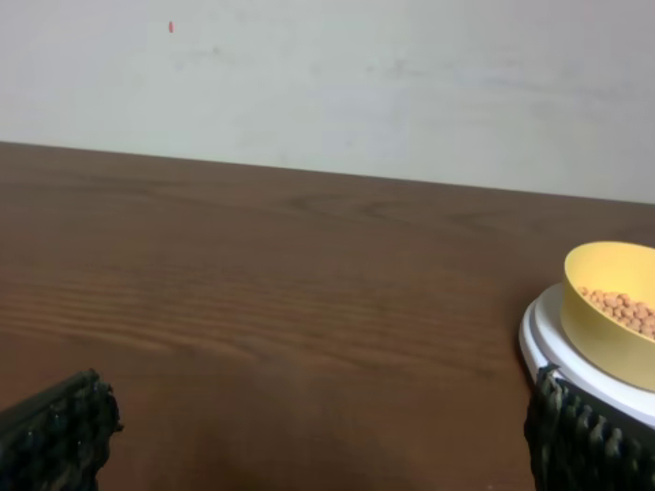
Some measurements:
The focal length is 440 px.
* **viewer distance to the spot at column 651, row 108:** 0.559 m.
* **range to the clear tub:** No clear tub visible.
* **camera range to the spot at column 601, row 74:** 0.540 m.
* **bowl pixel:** column 650, row 362
